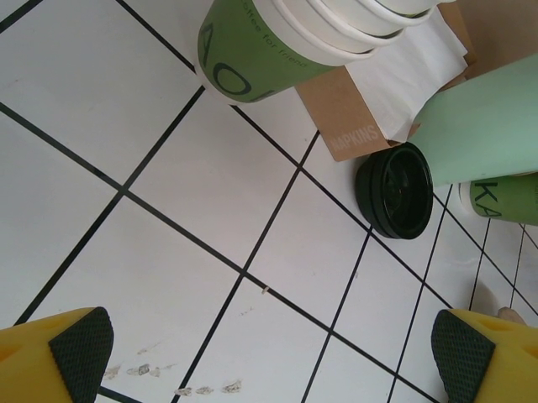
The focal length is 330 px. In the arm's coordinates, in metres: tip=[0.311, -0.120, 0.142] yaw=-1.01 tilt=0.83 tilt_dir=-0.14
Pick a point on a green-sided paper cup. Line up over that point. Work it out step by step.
Green-sided paper cup: pixel (505, 197)
Going straight down, the gripper lands at: (145, 283)
Offset right in the image ≈ 0.368 m
Offset up in the image ≈ 0.077 m
Image right, in the arm's axes = (cos(yaw), sin(yaw)) = (cos(-1.01), sin(-1.01)) = (0.532, -0.847)
Image up, in the arm's axes = (-sin(yaw), cos(yaw)) = (0.847, 0.532)
Move = offset right * image right + offset up * image up = 0.368 * (0.532, -0.847) + 0.077 * (0.847, 0.532) = (0.261, -0.271) m
Goal = tip + move = (0.311, -0.120) + (0.261, -0.271) = (0.572, -0.391) m
Distance to move = sqrt(0.261^2 + (-0.271)^2) = 0.376 m
Already lined up (within 0.02 m)? 0.376 >= 0.02, so no
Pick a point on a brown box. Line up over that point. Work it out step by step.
Brown box: pixel (334, 104)
Going straight down, the gripper lands at: (145, 283)
Offset right in the image ≈ 0.133 m
Offset up in the image ≈ 0.136 m
Image right, in the arm's axes = (cos(yaw), sin(yaw)) = (cos(-1.01), sin(-1.01)) = (0.532, -0.847)
Image up, in the arm's axes = (-sin(yaw), cos(yaw)) = (0.847, 0.532)
Move = offset right * image right + offset up * image up = 0.133 * (0.532, -0.847) + 0.136 * (0.847, 0.532) = (0.186, -0.040) m
Goal = tip + move = (0.311, -0.120) + (0.186, -0.040) = (0.497, -0.160) m
Distance to move = sqrt(0.186^2 + (-0.040)^2) = 0.190 m
Already lined up (within 0.02 m)? 0.190 >= 0.02, so no
